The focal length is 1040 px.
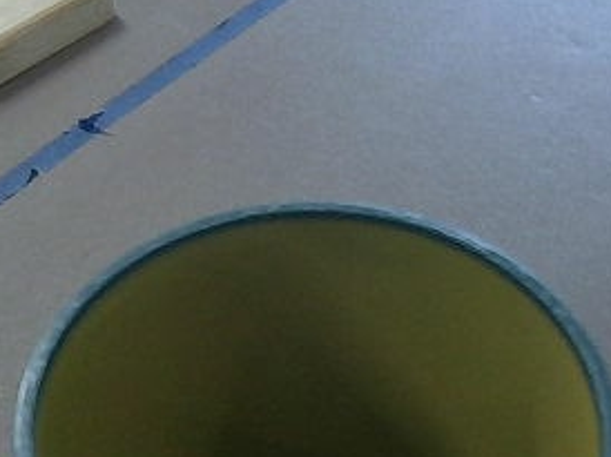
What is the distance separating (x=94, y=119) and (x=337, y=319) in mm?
193

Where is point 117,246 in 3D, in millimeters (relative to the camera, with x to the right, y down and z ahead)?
(-55, 5, 304)

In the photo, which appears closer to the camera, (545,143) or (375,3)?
(545,143)

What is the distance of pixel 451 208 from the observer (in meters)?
0.32

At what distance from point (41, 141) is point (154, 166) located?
0.04 metres

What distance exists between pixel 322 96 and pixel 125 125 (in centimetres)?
6.8

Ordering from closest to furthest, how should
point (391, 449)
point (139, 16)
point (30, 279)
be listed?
point (391, 449) → point (30, 279) → point (139, 16)

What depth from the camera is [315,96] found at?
362 mm

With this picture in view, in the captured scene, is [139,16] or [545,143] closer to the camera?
[545,143]

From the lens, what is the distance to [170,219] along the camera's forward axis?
313mm

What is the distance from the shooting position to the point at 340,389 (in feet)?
0.62

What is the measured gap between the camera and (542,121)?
13.83 inches

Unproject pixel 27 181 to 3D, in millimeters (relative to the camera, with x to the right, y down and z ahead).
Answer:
(-87, -15, 326)

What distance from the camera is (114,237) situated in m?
0.31

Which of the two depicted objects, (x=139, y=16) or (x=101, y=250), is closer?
(x=101, y=250)

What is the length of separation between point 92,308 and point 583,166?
0.22 metres

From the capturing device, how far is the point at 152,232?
1.014 feet

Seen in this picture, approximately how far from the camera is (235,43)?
387 mm

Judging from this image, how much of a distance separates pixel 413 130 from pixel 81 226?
0.11m

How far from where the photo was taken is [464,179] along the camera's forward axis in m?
0.33

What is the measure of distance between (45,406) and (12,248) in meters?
0.16

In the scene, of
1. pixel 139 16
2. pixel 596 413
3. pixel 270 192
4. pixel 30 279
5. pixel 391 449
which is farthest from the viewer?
pixel 139 16

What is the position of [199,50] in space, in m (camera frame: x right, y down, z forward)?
(-0.039, -0.065, 0.383)
